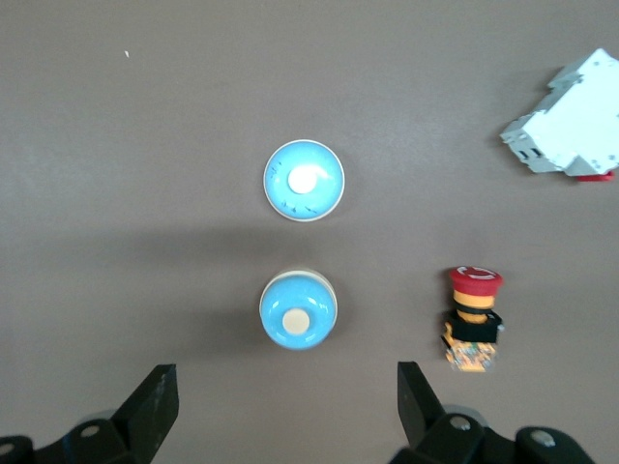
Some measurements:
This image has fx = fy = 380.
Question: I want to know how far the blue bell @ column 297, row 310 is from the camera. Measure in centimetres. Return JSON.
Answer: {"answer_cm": 27.8}

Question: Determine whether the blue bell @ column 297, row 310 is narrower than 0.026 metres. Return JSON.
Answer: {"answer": false}

